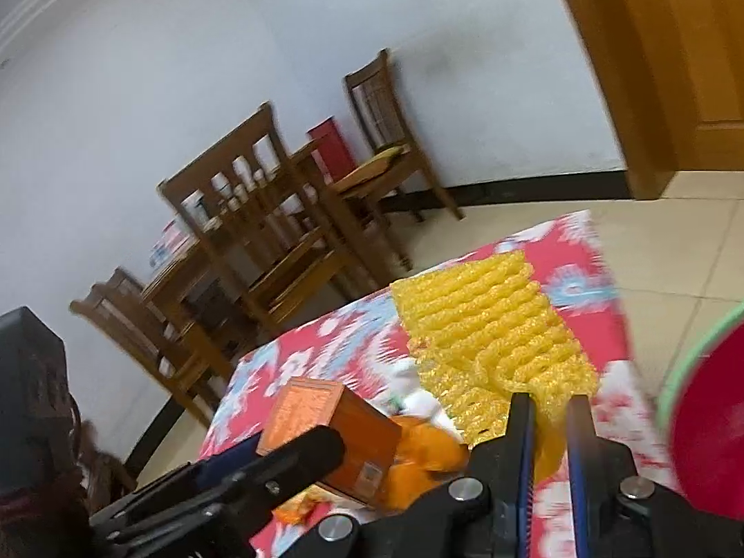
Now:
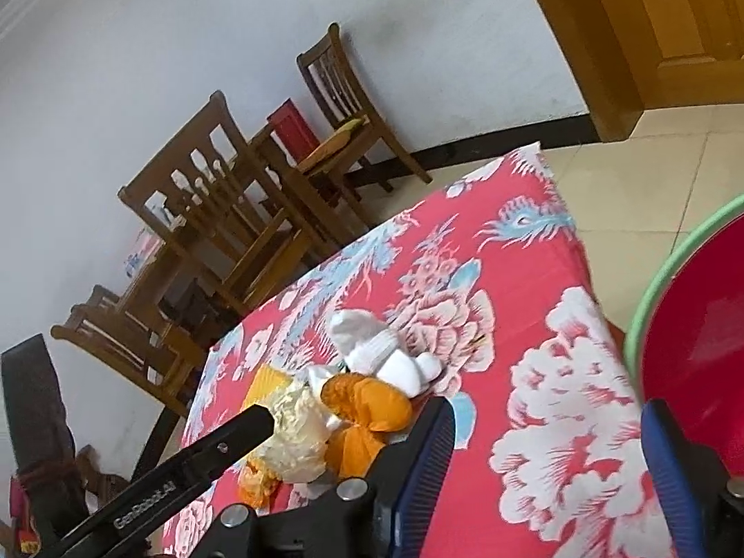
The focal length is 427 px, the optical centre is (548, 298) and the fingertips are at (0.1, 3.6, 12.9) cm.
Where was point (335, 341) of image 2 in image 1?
[392, 380]
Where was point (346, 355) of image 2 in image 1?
[403, 396]
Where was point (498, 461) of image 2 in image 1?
[542, 508]
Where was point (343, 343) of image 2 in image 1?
[403, 386]
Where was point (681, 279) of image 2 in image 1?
[711, 359]
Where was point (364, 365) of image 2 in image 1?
[423, 410]
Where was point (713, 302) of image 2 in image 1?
[737, 381]
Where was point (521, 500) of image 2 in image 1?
[562, 543]
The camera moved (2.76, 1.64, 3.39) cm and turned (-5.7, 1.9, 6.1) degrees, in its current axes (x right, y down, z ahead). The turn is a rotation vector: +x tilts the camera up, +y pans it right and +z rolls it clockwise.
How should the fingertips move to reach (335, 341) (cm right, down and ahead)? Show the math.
Same point in image 1: (392, 380)
Lens distortion: too large to triangulate
Estimated depth ~ 25.9 cm
Right of the camera ~ -14.2 cm
Down from the camera ~ 2.9 cm
Offset = (right, down, depth) - fingertips = (-14.2, 2.9, 25.9) - (0.1, 3.6, 12.9) = (-14.3, -0.7, 13.0) cm
Between the fingers? no
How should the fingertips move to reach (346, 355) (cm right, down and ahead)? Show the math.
Same point in image 1: (403, 396)
Lens distortion: too large to triangulate
Estimated depth ~ 26.4 cm
Right of the camera ~ -13.7 cm
Down from the camera ~ 3.8 cm
Offset = (right, down, depth) - fingertips = (-13.7, 3.8, 26.4) - (0.1, 3.6, 12.9) = (-13.8, 0.2, 13.5) cm
Between the fingers? no
